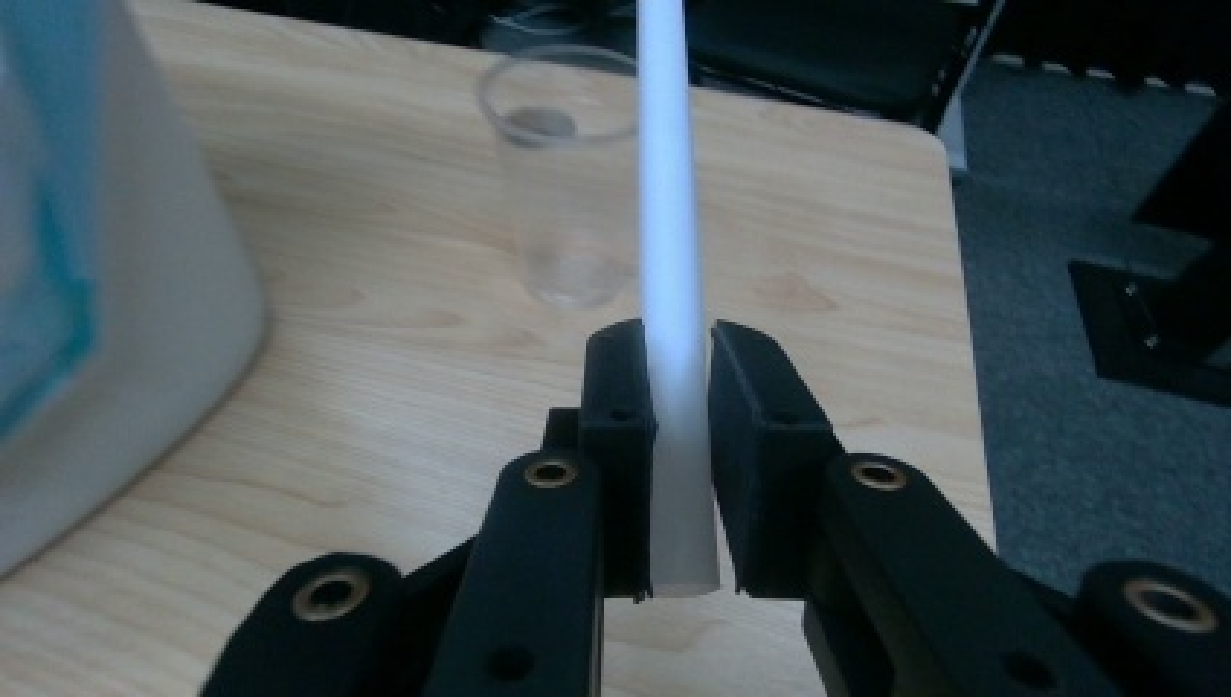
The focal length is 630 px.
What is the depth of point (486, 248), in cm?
31.4
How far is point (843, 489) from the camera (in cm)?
6.8
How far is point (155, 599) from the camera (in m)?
0.198
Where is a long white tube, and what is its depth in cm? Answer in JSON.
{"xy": [669, 190], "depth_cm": 13.5}
